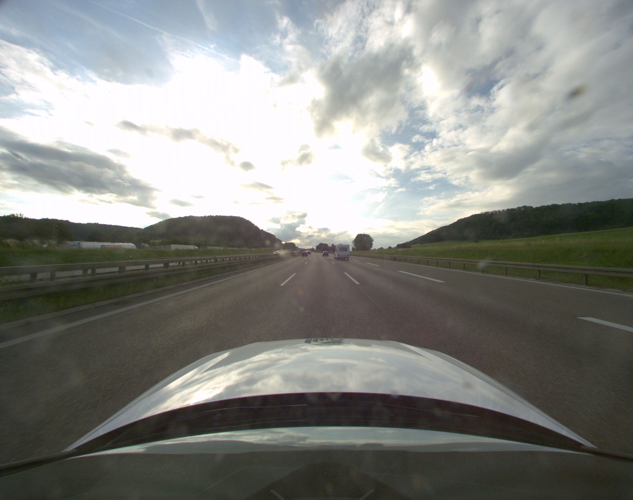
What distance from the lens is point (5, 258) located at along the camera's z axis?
2130cm

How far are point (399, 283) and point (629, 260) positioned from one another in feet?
42.5

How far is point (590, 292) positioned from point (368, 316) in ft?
26.1

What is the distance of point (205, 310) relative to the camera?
6.23 metres

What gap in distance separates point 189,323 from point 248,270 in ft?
49.4

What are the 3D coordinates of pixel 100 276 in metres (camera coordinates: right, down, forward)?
(-7.07, 0.90, 7.61)

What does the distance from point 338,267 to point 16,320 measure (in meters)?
17.3

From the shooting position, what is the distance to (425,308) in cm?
606

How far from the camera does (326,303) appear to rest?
22.4 feet

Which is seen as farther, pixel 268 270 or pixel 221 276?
pixel 268 270

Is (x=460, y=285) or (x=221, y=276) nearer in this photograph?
(x=460, y=285)

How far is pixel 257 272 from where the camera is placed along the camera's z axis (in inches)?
693

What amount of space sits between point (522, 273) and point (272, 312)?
1566cm

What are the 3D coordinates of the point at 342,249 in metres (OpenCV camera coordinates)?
(3.31, 0.20, 37.22)

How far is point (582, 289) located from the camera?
8.25 meters

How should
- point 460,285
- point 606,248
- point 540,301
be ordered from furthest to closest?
point 606,248 > point 460,285 > point 540,301

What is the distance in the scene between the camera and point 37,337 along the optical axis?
14.3 ft

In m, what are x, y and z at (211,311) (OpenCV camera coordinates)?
(-2.85, 1.61, 6.18)

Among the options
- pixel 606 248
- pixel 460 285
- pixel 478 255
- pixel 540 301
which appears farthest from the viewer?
pixel 478 255

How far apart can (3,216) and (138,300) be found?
84347mm

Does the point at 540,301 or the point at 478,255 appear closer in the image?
the point at 540,301

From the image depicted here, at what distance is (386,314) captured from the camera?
5578mm

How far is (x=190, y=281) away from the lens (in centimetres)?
1206
